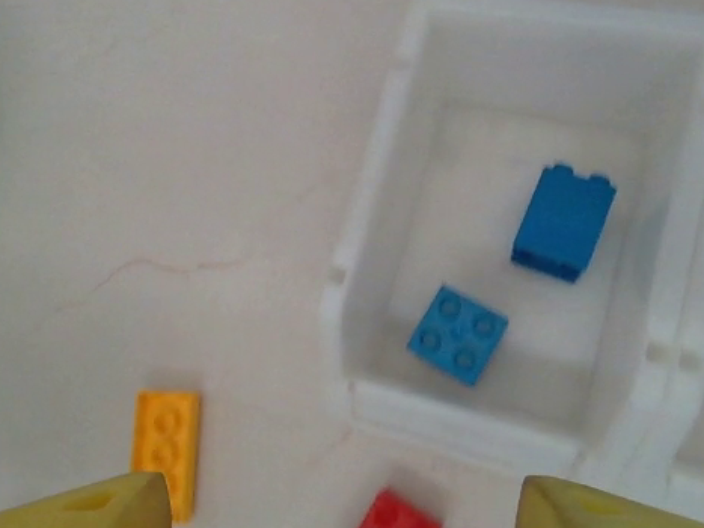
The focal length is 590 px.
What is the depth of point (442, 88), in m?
0.282
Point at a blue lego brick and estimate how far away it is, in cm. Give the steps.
Pixel: (457, 335)
Opposite edges: (424, 316), (491, 354)
Span in the image = sqrt((491 - 424)^2 + (354 - 316)^2) = 77 px
Real span: about 3.1 cm
Distance from the camera = focal length * real span / span in the image = 590 * 3.1 / 77 = 23.8 cm
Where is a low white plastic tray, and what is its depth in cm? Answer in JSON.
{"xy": [615, 388], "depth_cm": 21.3}
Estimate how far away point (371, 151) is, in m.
0.231
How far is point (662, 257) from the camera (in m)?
0.197
